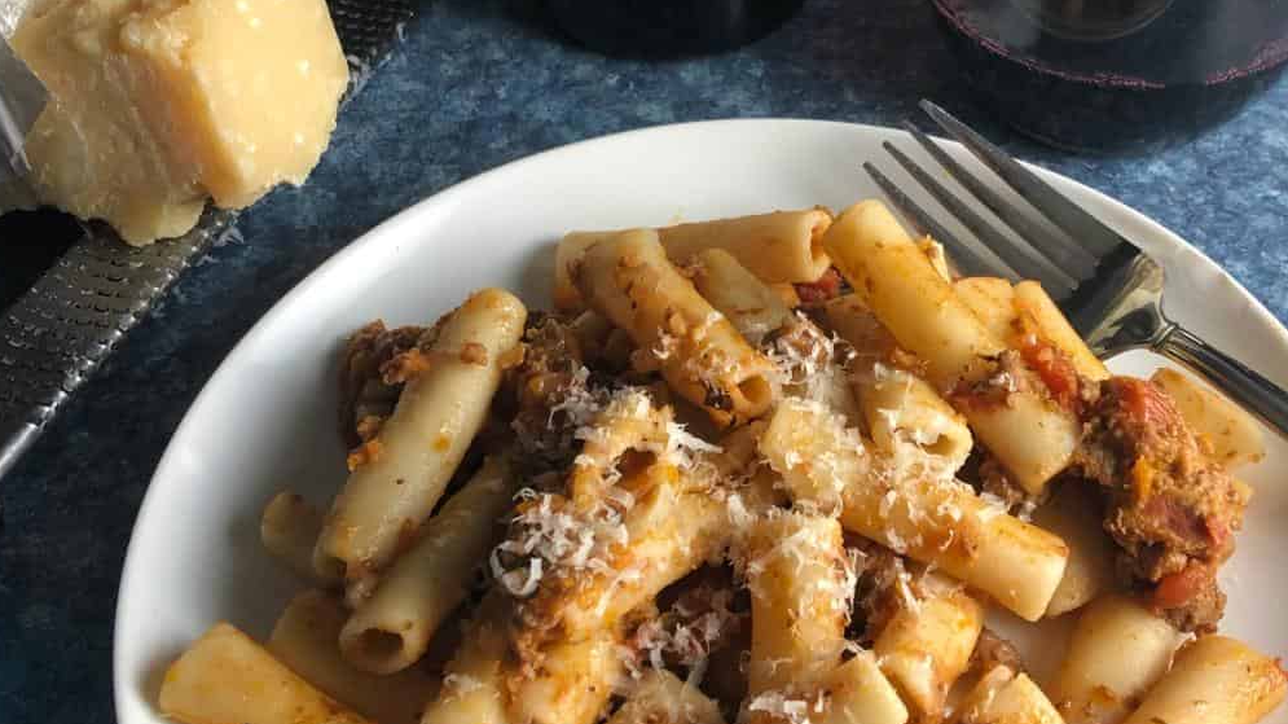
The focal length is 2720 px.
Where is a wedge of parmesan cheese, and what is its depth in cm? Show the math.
Pixel: (183, 84)
Opposite edges: (27, 171), (325, 0)
Size in pixels = √((325 − 27)² + (171 − 0)²) = 344 px
True size ≈ 6.8 cm
Depth = focal length × true size / size in pixels = 2720 × 6.8 / 344 = 53.8 cm
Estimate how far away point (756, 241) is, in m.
0.511
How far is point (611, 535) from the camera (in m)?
0.445
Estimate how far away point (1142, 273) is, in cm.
49.8
